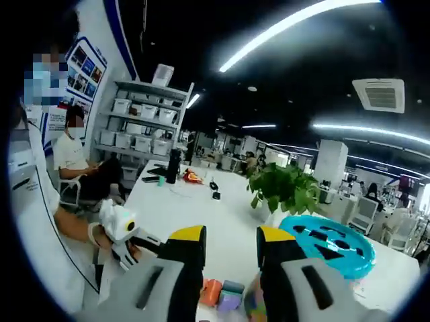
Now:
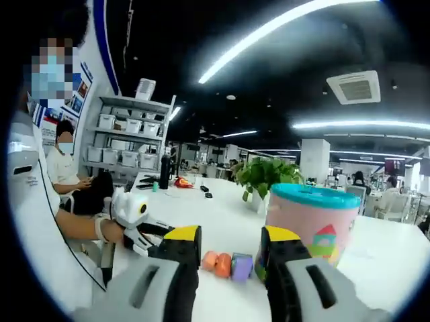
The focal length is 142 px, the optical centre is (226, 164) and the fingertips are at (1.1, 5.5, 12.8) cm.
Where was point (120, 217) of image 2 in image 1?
[108, 231]
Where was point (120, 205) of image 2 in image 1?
[107, 220]
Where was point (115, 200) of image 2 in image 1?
[102, 213]
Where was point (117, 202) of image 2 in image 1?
[103, 216]
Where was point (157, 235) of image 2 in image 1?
[149, 249]
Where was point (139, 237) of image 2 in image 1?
[126, 255]
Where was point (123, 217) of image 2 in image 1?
[110, 232]
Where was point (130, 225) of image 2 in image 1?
[117, 241]
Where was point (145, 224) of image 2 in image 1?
[136, 238]
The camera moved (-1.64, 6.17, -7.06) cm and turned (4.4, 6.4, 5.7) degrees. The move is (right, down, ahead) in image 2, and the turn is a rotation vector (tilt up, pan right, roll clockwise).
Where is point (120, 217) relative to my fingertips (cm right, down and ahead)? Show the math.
Match in image 1: (108, 231)
Lens distortion: too large to triangulate
Estimated depth ≈ 20.9 cm
Right of the camera ≈ -21.4 cm
Down from the camera ≈ 10.7 cm
Offset = (right, down, depth) - fingertips = (-21.4, 10.7, 20.9) - (1.1, 5.5, 12.8) = (-22.5, 5.2, 8.1) cm
Between the fingers? no
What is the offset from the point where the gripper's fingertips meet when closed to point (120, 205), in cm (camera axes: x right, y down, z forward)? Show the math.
Match in image 1: (107, 220)
Lens distortion: too large to triangulate
Estimated depth ≈ 21.5 cm
Right of the camera ≈ -21.3 cm
Down from the camera ≈ 8.3 cm
Offset = (right, down, depth) - fingertips = (-21.3, 8.3, 21.5) - (1.1, 5.5, 12.8) = (-22.4, 2.8, 8.7) cm
Between the fingers? no
